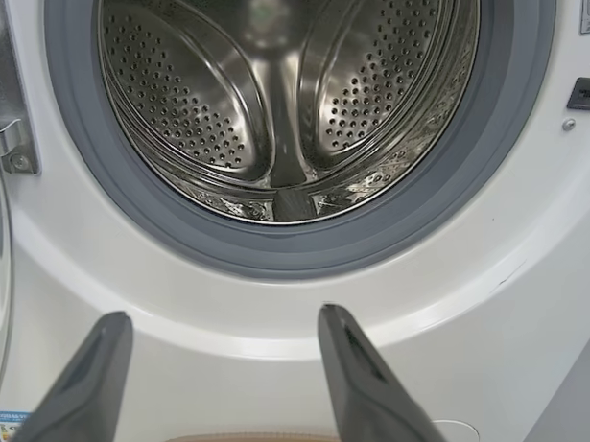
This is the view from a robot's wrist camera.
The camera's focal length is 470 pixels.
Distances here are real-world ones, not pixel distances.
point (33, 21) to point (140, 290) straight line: 8.2 inches
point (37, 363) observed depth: 14.8 inches
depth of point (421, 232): 14.9 inches
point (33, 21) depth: 10.1 inches
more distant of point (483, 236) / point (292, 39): point (292, 39)
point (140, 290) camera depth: 14.6 inches
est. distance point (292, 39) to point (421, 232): 11.4 inches
